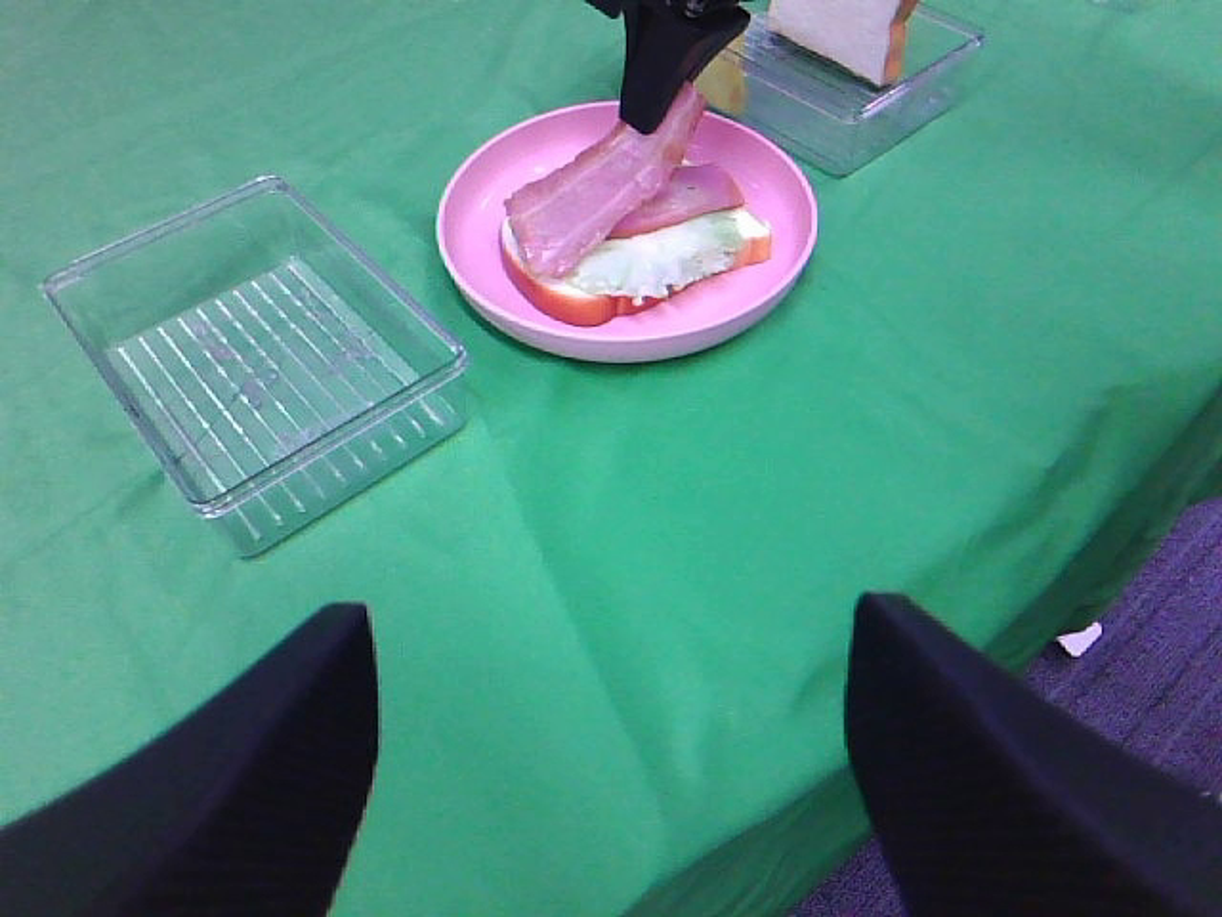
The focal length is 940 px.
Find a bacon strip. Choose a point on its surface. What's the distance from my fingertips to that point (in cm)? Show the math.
Where the fingertips would meet: pixel (606, 664), depth ≈ 12.1 cm
Bacon strip: pixel (566, 211), depth ≈ 51.6 cm
Forward = object depth − fingertip depth = 51.6 − 12.1 = 39.5 cm
Right of the fingertips ≈ -2.3 cm
Down from the fingertips ≈ -14.4 cm
Total distance = √(forward² + right² + down²) = √(39.5² + (-2.3)² + (-14.4)²) = 42.1 cm
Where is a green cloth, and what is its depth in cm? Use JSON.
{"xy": [613, 581], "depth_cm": 40.6}
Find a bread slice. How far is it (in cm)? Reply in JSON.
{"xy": [625, 276], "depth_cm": 49.7}
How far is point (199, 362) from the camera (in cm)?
49.9
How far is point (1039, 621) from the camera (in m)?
0.487
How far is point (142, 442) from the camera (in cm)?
46.5
